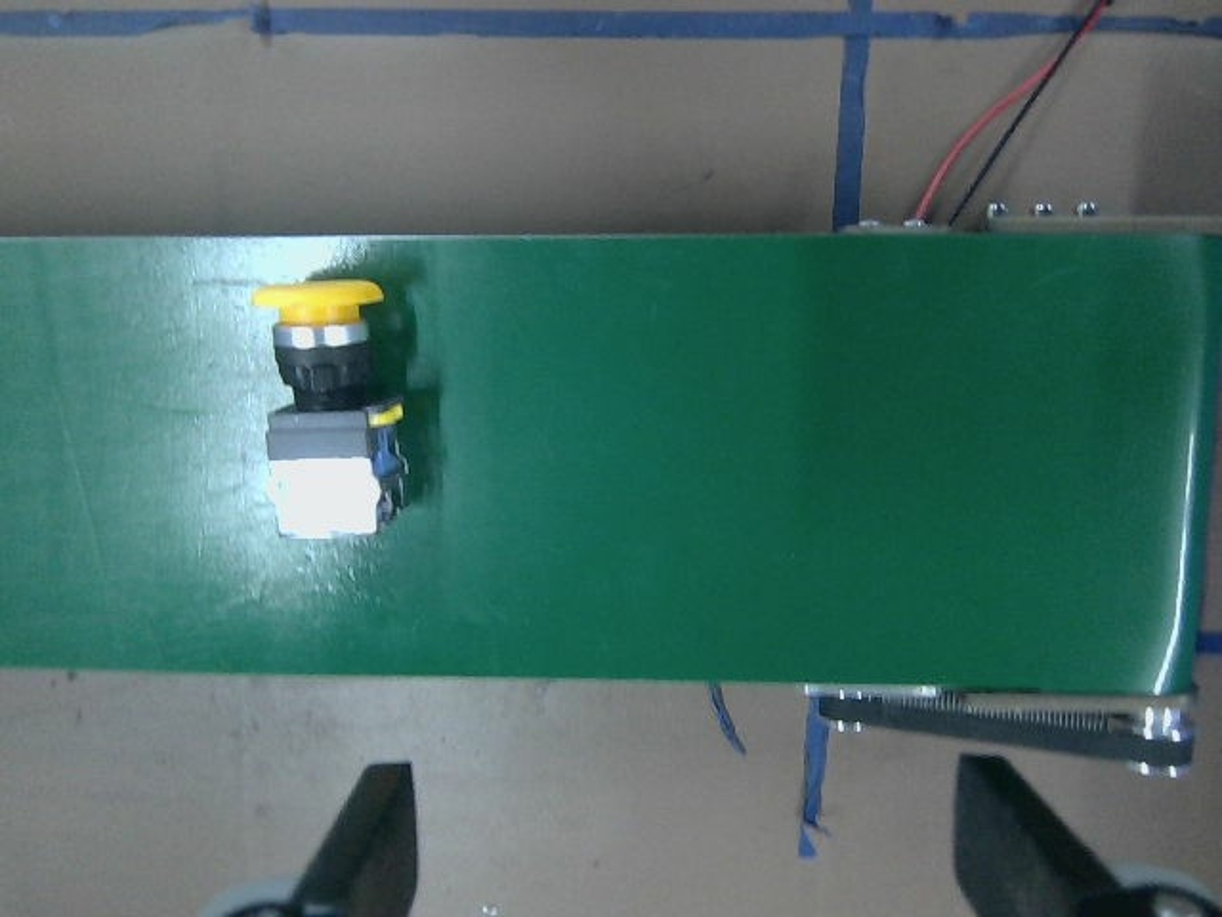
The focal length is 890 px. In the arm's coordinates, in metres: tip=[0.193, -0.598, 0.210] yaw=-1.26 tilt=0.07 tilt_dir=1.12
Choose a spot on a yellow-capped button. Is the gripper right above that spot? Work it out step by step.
Yellow-capped button: pixel (316, 300)
Where the gripper would land: (672, 599)
Gap right in the picture ≈ -0.110 m
Gap up in the picture ≈ 0.100 m
Picture right, in the arm's axes = (cos(yaw), sin(yaw)) = (cos(-1.26), sin(-1.26)) = (0.306, -0.952)
Picture up, in the arm's axes = (-sin(yaw), cos(yaw)) = (0.952, 0.306)
Move = gap right × picture right + gap up × picture up = -0.110 × (0.306, -0.952) + 0.100 × (0.952, 0.306) = (0.062, 0.135) m
Goal = tip + move = (0.193, -0.598) + (0.062, 0.135) = (0.255, -0.463) m
Distance to move = √(0.062² + 0.135²) = 0.149 m
Lined up (within 0.02 m)? 0.149 ≥ 0.02, so no
